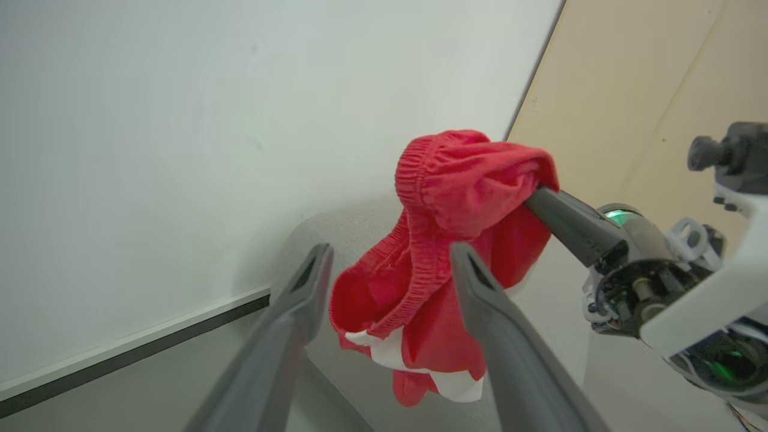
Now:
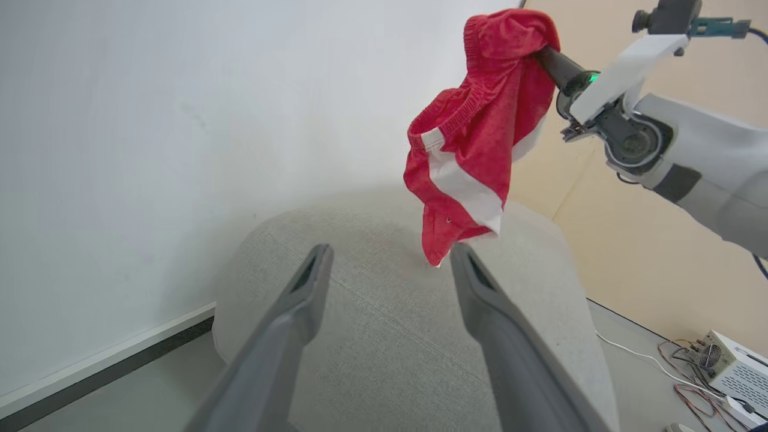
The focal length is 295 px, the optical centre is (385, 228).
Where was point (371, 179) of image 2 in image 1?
hidden
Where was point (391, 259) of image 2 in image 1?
hidden
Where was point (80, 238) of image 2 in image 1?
[182, 233]
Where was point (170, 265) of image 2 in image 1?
[239, 253]
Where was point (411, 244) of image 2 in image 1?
hidden
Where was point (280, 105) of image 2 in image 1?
[316, 131]
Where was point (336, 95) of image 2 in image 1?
[364, 116]
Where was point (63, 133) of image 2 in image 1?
[172, 166]
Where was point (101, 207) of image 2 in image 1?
[194, 213]
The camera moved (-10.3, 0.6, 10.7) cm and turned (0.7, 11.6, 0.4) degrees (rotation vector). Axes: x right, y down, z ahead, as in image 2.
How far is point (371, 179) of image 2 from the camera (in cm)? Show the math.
Same point in image 1: hidden, so can't triangulate
Depth by eye ≈ 92.8 cm
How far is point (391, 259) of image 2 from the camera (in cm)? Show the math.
Same point in image 1: hidden, so can't triangulate
Depth by eye ≈ 42.4 cm
